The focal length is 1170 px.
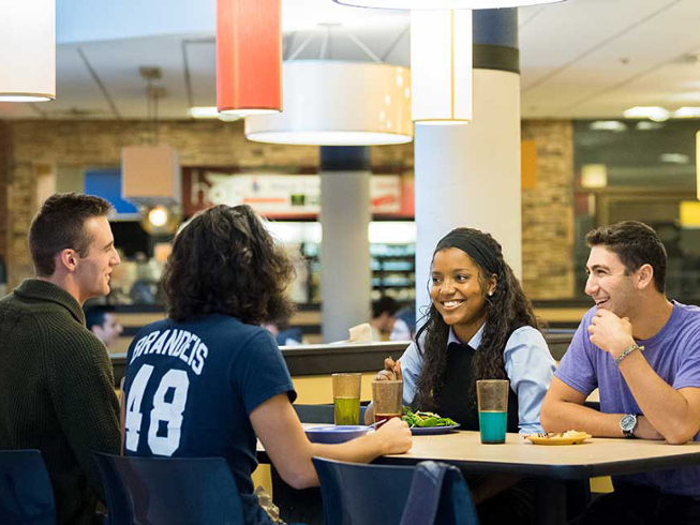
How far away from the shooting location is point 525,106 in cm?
1239

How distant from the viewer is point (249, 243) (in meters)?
2.57

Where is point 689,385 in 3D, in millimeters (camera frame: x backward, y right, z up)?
(-2864, 830, -300)

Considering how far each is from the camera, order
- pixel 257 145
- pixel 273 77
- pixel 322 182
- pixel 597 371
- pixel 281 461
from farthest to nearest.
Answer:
pixel 257 145
pixel 322 182
pixel 273 77
pixel 597 371
pixel 281 461

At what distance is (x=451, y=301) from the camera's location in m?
3.50

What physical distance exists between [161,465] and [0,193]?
11883 mm

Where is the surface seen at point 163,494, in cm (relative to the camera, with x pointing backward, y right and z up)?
(-245, -39, -49)

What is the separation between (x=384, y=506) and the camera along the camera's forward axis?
7.47 feet

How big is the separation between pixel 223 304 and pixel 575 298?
35.2 feet

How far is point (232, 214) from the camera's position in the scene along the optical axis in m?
2.60

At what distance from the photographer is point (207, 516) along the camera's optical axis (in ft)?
7.97

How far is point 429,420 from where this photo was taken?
312cm

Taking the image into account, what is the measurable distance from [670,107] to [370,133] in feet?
25.7

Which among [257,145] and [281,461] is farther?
[257,145]

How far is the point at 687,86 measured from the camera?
11.1m

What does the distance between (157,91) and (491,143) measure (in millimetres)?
6315

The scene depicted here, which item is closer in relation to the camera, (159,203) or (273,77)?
(273,77)

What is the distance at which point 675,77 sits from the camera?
34.8 ft

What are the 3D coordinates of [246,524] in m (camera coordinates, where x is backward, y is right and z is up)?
(-2.45, -0.22, -0.55)

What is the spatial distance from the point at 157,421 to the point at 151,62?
744 cm

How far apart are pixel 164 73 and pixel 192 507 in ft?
26.4

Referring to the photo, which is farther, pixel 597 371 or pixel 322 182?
pixel 322 182

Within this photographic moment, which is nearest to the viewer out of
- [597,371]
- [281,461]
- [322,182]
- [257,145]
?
[281,461]
